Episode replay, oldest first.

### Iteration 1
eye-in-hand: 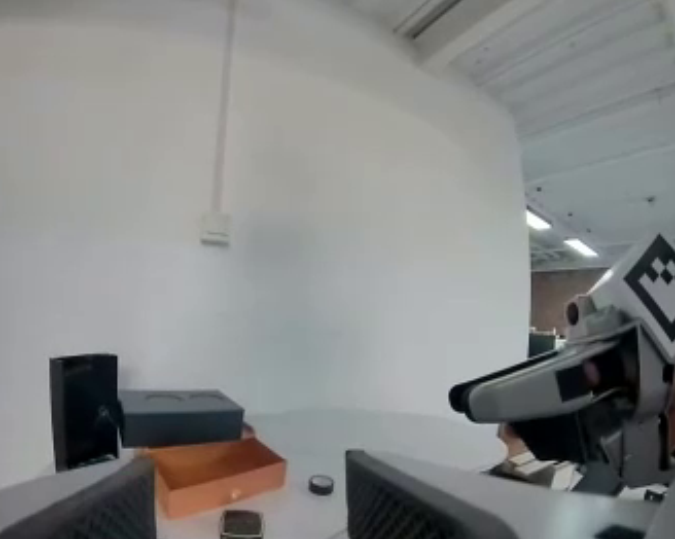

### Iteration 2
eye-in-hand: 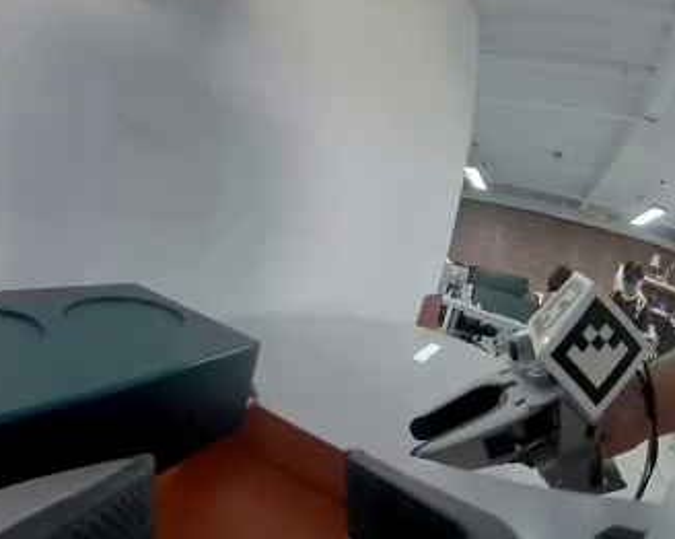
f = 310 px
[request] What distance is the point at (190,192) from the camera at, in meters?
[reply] 0.451 m.
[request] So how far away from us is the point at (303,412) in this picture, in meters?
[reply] 0.349 m.
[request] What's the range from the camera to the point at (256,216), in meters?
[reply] 0.585 m.
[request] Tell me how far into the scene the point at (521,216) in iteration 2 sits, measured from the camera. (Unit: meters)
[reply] 5.018 m.
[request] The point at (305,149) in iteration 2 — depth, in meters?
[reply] 0.661 m.
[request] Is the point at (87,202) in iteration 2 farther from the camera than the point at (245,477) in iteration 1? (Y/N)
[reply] N.
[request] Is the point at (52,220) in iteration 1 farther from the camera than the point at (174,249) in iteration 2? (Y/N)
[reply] Y.
